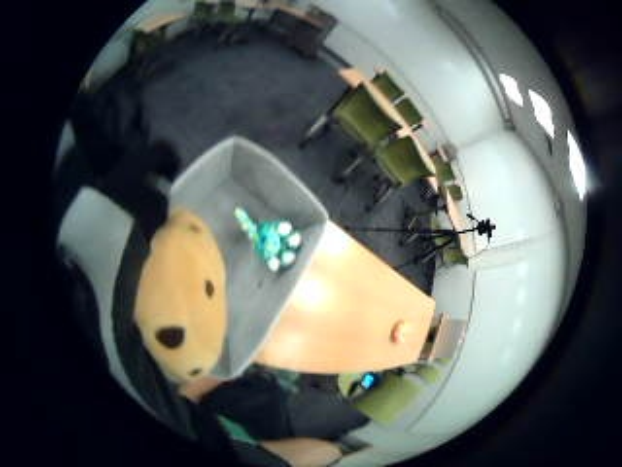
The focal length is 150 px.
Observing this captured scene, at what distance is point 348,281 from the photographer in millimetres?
420

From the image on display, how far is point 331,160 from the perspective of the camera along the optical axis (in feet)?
4.834

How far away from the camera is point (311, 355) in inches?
12.91

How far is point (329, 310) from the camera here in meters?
0.377

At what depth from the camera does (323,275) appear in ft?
1.286

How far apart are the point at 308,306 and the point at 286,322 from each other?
69mm

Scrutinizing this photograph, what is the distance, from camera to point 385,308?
46.0 centimetres

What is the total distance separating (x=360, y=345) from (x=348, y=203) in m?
1.246

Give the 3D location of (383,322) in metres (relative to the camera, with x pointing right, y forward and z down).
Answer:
(0.250, 0.444, 0.358)

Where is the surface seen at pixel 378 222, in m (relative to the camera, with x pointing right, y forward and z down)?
(0.696, 1.563, -0.022)

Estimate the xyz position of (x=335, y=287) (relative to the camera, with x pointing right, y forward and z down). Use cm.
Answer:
(5.6, 39.8, 17.8)

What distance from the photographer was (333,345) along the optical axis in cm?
36.0

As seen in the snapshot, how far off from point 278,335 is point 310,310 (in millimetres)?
105

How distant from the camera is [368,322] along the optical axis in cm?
42.2

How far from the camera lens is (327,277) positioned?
395 mm

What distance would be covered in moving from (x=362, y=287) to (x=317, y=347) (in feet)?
0.755
